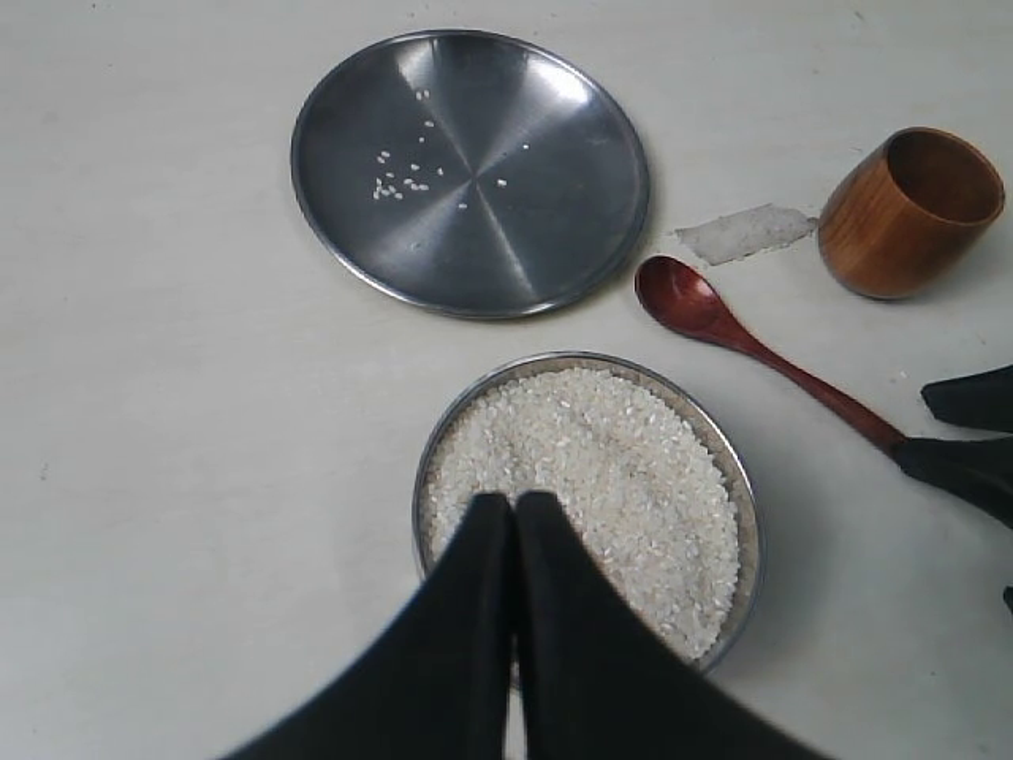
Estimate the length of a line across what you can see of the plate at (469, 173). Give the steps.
Physical size ≈ 20.2 cm
Edges: (293, 174), (648, 174)
Size in pixels = 648 − 293 = 355 px
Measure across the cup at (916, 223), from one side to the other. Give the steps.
Physical size ≈ 7.1 cm
Edges: (858, 165), (954, 261)
Size in pixels = √((954 − 858)² + (261 − 165)²) = 136 px
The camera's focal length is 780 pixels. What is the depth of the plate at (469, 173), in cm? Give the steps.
Distance = focal length × physical size ÷ size in pixels = 780 × 20.2 ÷ 355 = 44.4 cm
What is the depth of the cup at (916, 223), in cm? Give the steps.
Distance = focal length × physical size ÷ size in pixels = 780 × 7.1 ÷ 136 = 40.7 cm
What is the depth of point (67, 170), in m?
0.408
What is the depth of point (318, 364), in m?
0.380
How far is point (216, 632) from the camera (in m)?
0.317
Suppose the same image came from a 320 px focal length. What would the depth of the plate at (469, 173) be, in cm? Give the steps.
Distance = focal length × physical size ÷ size in pixels = 320 × 20.2 ÷ 355 = 18.2 cm
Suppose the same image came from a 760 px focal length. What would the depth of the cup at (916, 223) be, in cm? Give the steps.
Distance = focal length × physical size ÷ size in pixels = 760 × 7.1 ÷ 136 = 39.7 cm
